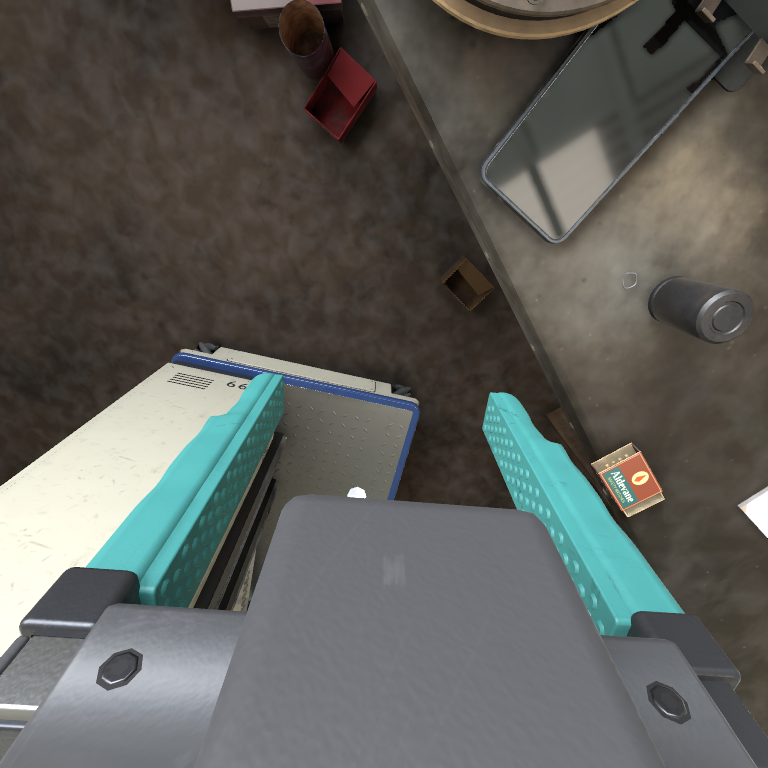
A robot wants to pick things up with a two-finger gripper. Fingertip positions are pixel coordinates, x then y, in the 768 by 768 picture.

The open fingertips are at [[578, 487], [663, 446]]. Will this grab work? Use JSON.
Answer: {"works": true}

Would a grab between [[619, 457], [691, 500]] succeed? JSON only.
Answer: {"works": false, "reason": "finger_hits_object"}

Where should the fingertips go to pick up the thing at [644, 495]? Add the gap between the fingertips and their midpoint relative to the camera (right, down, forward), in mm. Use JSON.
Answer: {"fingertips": [[595, 494], [659, 462]], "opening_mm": 61, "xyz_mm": [217, 85, 374]}

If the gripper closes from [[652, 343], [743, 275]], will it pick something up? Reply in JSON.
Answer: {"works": true}

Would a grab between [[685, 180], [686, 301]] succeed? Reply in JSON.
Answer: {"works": false, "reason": "finger_hits_object"}

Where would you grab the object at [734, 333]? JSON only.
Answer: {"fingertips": [[669, 343], [717, 265]]}

